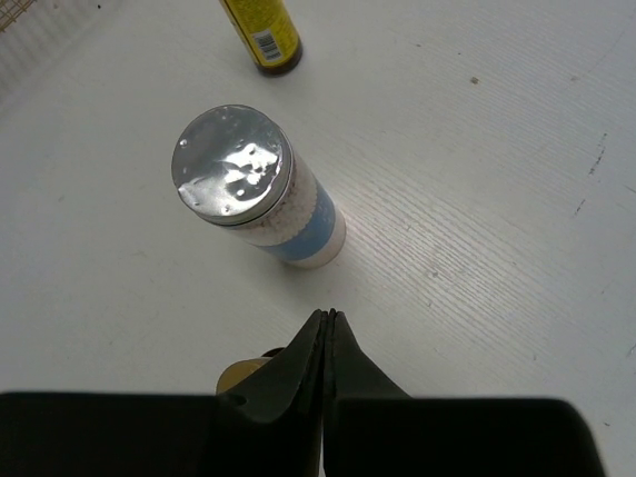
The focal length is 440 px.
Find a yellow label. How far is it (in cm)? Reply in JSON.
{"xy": [261, 21], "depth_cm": 31.5}
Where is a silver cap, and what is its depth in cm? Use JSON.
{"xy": [231, 160], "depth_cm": 20.3}
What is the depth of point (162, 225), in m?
0.375
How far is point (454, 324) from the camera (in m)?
0.320
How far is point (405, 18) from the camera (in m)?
0.361
